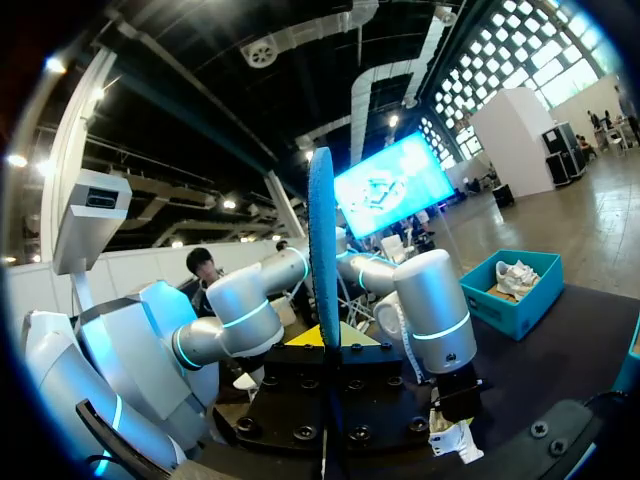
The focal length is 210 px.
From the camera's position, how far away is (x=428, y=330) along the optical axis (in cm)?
25.8

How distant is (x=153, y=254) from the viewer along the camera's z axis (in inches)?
107.84

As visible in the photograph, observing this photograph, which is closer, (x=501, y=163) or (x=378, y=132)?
(x=501, y=163)

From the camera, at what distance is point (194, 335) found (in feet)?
1.228

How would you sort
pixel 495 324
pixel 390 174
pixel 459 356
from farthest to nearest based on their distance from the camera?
pixel 390 174 → pixel 495 324 → pixel 459 356

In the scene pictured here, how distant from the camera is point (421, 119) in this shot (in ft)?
20.360

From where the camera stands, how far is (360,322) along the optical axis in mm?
2896

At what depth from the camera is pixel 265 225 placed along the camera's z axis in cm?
707.3

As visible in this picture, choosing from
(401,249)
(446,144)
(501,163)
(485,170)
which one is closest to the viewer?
(401,249)

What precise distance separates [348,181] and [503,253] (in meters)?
1.502

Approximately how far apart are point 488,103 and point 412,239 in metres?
4.258

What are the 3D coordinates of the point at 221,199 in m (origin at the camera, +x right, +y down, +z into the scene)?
(-3.337, -1.378, 5.515)

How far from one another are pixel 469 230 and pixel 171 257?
6305 mm

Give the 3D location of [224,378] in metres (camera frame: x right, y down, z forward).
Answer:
(-1.483, 1.795, 2.155)

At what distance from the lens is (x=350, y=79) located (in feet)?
13.279

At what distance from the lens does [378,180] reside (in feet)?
5.931

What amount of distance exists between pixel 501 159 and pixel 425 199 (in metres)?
4.743

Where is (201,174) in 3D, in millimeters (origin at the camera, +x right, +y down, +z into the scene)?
(-3500, -1888, 4542)

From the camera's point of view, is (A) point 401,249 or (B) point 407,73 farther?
(B) point 407,73

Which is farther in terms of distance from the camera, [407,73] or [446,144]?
[446,144]

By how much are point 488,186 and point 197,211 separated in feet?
29.446

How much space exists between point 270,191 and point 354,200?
4766 millimetres

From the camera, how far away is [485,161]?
4934 millimetres
